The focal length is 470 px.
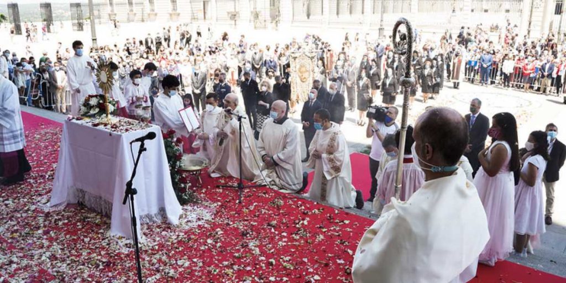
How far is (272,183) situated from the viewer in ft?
24.9

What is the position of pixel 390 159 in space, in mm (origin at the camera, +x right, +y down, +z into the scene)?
(1449, 242, 6285)

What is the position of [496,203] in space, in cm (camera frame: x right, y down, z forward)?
(230, 67, 502)

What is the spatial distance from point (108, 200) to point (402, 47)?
13.2ft

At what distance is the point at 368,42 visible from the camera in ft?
86.3

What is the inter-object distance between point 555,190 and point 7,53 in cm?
1992

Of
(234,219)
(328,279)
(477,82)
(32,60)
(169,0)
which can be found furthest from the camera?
(169,0)

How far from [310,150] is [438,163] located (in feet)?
18.2

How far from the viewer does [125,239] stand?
18.1ft

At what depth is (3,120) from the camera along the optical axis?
23.2ft

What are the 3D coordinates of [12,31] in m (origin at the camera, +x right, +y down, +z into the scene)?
(-21.14, -8.62, 36.44)

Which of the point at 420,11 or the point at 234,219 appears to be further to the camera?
the point at 420,11

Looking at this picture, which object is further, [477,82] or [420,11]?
[420,11]

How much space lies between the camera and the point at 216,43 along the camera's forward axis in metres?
28.0

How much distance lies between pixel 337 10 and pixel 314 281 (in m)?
37.7

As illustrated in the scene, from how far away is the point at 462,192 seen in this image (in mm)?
2113

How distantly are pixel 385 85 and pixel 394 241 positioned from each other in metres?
13.5

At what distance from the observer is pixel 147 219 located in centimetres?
590

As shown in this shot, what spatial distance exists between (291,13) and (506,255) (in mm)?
36061

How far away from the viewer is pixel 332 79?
14719mm

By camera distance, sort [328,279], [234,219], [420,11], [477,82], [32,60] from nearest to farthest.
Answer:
[328,279]
[234,219]
[32,60]
[477,82]
[420,11]

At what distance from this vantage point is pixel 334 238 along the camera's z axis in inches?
219

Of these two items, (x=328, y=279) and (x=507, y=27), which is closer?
(x=328, y=279)
